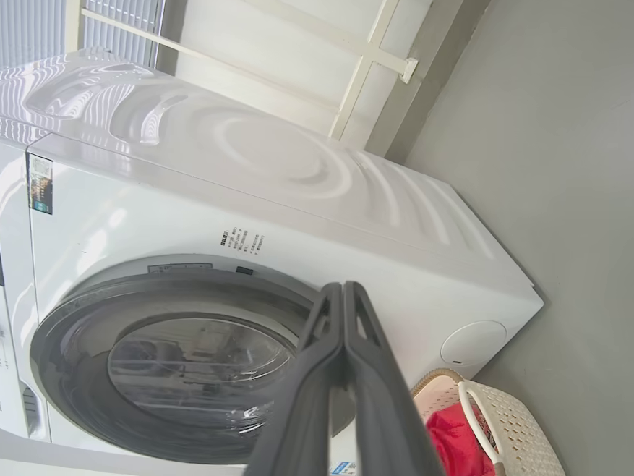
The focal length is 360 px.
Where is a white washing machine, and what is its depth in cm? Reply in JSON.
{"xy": [150, 218], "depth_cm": 40.6}
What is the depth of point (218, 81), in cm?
125.0
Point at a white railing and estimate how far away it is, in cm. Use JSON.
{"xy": [365, 46], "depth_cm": 119.8}
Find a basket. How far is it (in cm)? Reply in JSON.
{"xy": [529, 469], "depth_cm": 42.7}
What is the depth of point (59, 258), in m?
0.425
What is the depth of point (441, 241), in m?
0.581
